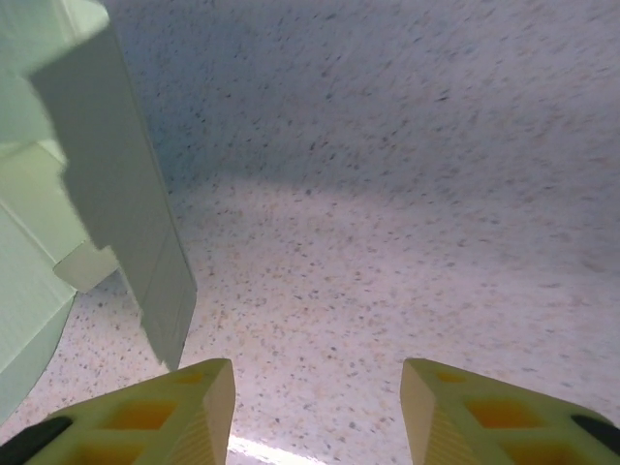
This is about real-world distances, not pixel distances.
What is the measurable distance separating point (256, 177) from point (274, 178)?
0.55 inches

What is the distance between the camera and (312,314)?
0.237m

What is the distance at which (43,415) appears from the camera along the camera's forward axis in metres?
0.285

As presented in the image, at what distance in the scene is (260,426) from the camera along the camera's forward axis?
0.235 meters

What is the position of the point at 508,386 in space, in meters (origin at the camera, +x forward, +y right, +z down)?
(0.074, 0.039, 0.029)

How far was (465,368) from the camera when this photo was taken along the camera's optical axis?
207 millimetres

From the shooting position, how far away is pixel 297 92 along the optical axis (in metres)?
0.265

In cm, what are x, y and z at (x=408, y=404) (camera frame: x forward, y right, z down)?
(8.9, 2.3, 3.9)

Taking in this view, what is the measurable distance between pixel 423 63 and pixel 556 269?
0.147 metres

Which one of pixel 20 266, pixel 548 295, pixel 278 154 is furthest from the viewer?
pixel 278 154

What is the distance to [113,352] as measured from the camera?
0.904 feet

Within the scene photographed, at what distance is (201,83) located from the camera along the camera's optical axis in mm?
291

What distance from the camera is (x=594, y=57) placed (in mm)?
212

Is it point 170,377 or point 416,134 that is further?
point 416,134

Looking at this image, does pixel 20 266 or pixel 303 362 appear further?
pixel 303 362

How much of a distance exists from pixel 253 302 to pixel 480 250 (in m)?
0.143

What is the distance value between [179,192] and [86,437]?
0.238 m

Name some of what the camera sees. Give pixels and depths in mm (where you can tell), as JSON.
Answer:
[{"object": "box", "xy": [116, 194]}, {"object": "bare table", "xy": [407, 252], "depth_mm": 226}]
